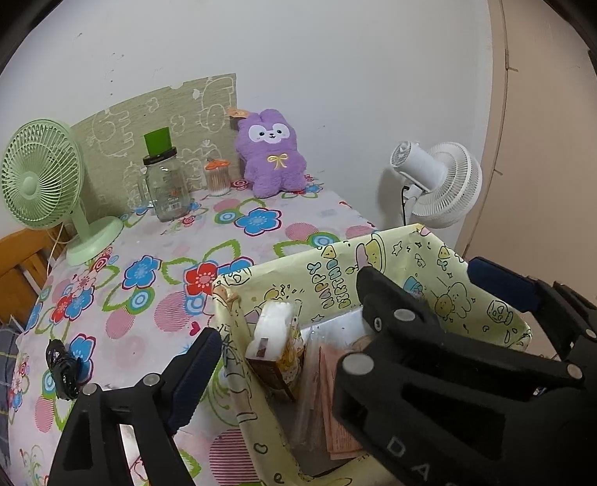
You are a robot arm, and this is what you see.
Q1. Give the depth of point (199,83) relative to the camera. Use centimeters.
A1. 43.7

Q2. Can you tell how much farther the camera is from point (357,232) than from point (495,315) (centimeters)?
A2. 25.0

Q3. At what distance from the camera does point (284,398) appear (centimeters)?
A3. 15.2

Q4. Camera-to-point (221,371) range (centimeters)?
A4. 20.0

